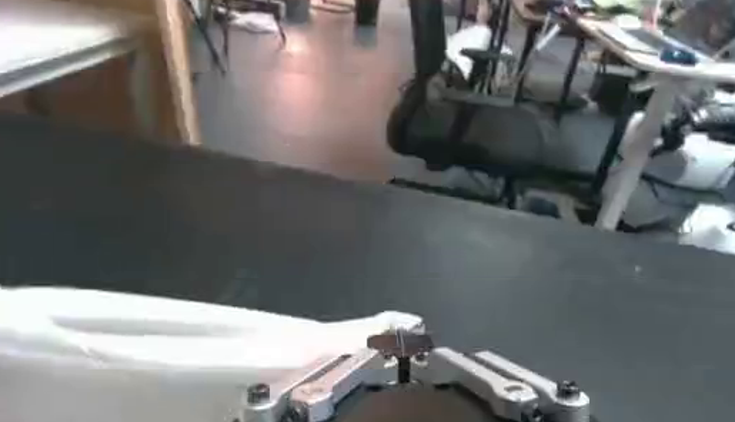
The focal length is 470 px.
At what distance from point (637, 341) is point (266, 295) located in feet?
1.011

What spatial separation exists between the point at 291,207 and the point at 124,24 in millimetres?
902

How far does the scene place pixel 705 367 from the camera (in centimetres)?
35.6

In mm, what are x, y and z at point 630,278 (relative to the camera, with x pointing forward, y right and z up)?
(443, 255, -66)

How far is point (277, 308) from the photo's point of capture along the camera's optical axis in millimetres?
370

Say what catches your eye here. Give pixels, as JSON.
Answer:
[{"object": "cloth", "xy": [87, 371]}]

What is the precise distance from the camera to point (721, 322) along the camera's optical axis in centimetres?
40.1

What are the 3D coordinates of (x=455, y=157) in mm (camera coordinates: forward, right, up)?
(1568, 298, 178)

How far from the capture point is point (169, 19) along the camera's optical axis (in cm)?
105.8

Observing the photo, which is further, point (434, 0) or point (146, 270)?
point (434, 0)

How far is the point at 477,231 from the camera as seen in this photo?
48.9cm

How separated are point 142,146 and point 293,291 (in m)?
0.329

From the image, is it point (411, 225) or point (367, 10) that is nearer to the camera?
point (411, 225)

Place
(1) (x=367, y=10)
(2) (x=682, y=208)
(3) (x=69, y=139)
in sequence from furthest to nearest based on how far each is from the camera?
1. (1) (x=367, y=10)
2. (2) (x=682, y=208)
3. (3) (x=69, y=139)

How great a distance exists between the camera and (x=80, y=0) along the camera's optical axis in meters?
1.305

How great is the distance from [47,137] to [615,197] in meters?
1.634

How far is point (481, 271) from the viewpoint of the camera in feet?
1.423

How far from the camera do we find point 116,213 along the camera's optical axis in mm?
460
